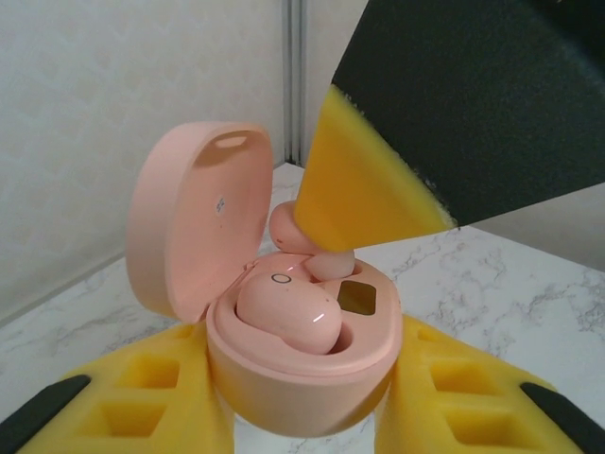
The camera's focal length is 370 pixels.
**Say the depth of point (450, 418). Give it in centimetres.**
Approx. 5.5 centimetres

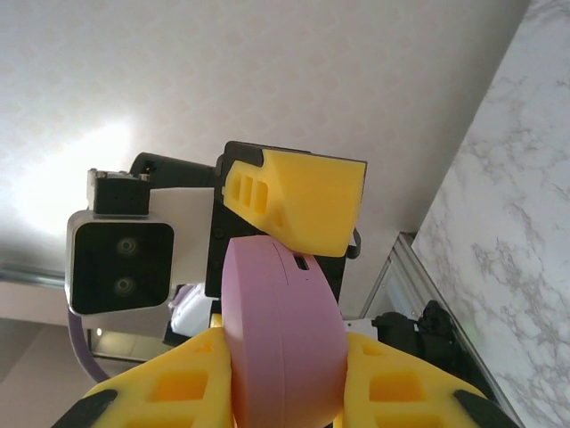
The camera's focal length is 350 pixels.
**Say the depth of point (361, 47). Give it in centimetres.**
Approx. 62.9 centimetres

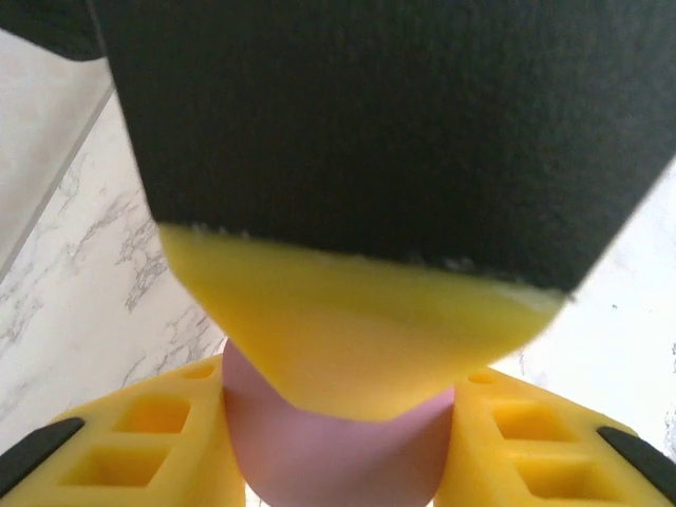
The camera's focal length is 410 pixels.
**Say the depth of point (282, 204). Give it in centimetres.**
Approx. 3.6 centimetres

